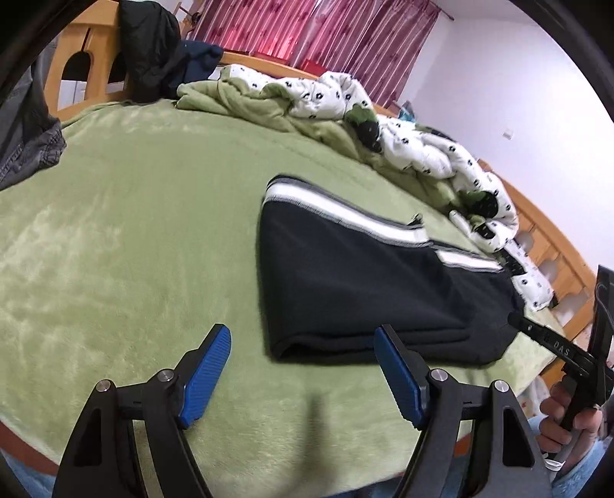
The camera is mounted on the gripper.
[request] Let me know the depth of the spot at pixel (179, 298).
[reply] 164 mm
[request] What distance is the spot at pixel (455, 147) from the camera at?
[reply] 669 mm
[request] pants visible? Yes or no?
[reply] Yes
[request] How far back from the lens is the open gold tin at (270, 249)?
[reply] No open gold tin in view, so I can't say.
